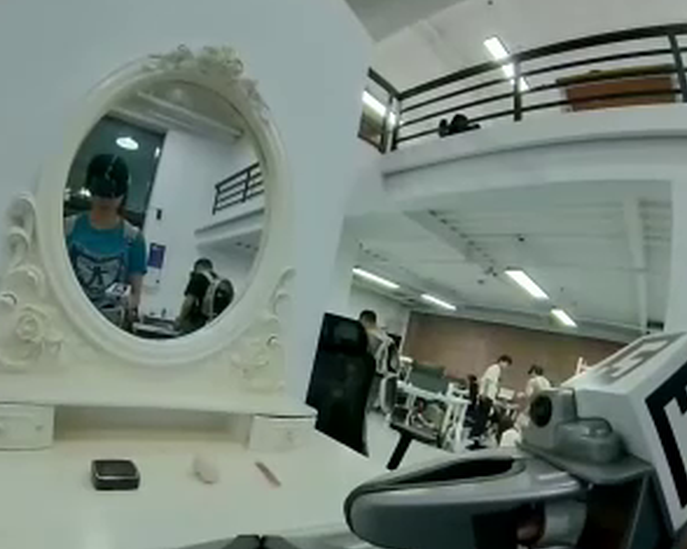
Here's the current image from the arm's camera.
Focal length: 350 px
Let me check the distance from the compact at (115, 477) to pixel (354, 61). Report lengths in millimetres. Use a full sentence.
The segment joining the compact at (115, 477) and pixel (354, 61) has a length of 1253 millimeters.
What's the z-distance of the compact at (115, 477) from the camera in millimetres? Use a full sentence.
The depth of the compact at (115, 477) is 353 millimeters.
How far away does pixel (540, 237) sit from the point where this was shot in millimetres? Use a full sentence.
Measured from the camera, pixel (540, 237) is 3767 millimeters away.
